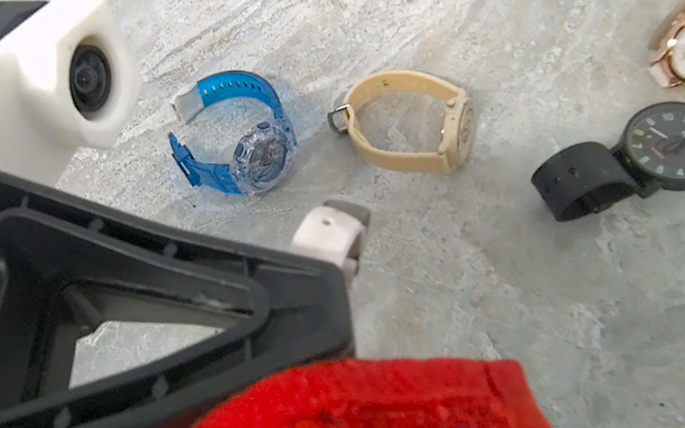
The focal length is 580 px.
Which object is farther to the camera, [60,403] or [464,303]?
[464,303]

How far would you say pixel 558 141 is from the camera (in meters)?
0.32

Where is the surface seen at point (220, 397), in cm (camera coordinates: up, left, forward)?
(-2.6, 1.9, 8.6)

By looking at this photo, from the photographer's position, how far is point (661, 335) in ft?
0.88

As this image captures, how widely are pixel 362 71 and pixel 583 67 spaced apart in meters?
0.11

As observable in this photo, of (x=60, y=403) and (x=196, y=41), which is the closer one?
(x=60, y=403)

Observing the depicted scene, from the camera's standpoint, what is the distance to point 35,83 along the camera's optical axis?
14.0 centimetres

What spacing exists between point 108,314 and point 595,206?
238 mm

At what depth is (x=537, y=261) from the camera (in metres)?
0.29

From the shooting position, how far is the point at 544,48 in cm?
34.2

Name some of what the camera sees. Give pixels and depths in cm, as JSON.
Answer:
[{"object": "black watch", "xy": [645, 159], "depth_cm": 29.2}, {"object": "tan watch", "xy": [411, 121], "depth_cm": 34.0}, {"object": "blue watch", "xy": [246, 152], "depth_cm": 31.2}]

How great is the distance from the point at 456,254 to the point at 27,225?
231 mm

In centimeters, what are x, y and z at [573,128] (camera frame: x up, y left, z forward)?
(3.8, -10.9, 31.8)

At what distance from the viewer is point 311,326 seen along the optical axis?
0.10 m

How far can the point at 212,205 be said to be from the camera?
0.34 meters

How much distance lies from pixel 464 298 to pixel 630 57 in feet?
0.47

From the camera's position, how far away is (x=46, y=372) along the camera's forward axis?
4.16 inches

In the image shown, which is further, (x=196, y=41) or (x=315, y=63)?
(x=196, y=41)
